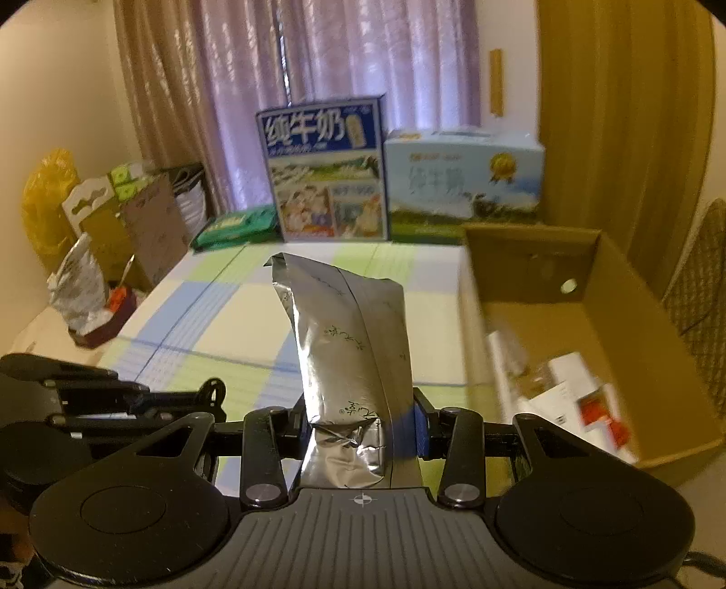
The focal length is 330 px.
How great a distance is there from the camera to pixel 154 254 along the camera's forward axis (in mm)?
1193

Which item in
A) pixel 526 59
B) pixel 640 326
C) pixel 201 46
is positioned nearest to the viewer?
pixel 640 326

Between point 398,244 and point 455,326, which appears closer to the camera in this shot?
point 455,326

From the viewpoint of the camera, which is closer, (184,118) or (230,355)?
(230,355)

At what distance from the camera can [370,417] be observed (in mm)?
98

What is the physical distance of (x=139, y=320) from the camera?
0.543m

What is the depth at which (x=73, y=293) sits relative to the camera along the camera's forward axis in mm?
921

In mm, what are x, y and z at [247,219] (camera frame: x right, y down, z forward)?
(-246, -201, 684)

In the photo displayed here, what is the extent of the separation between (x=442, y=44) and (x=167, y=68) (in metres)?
1.363

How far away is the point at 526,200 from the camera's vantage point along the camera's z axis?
0.521 m

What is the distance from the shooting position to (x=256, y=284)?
1.933 feet

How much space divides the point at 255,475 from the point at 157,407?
14.1 cm

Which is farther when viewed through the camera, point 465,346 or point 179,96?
point 179,96

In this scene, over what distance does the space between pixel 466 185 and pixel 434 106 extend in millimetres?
957

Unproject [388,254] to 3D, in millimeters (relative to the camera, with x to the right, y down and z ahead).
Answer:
(49, -108, 617)

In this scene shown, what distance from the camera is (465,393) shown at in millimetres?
377

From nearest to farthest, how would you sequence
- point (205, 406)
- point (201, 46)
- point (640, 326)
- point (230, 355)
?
1. point (205, 406)
2. point (640, 326)
3. point (230, 355)
4. point (201, 46)

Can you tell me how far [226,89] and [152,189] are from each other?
61.4cm

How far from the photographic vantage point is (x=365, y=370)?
0.359 ft

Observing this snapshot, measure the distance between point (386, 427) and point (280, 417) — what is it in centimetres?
3.2

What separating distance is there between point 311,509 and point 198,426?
0.142 ft

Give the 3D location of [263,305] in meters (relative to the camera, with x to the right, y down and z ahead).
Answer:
(-0.160, -0.013, 0.542)

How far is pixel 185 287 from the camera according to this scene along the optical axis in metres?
0.608
